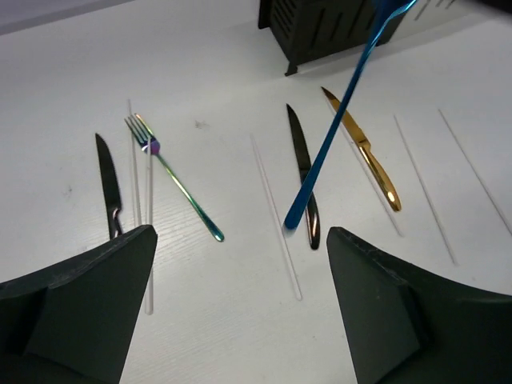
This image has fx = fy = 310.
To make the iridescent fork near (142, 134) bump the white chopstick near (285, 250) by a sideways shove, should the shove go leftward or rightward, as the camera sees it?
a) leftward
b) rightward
b
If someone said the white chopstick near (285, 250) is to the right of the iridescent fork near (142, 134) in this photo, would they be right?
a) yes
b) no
a
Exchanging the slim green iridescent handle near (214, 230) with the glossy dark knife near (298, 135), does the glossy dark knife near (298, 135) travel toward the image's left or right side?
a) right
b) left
b
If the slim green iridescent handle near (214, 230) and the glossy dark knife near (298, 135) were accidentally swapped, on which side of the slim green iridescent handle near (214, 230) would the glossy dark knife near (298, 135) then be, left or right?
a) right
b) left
b
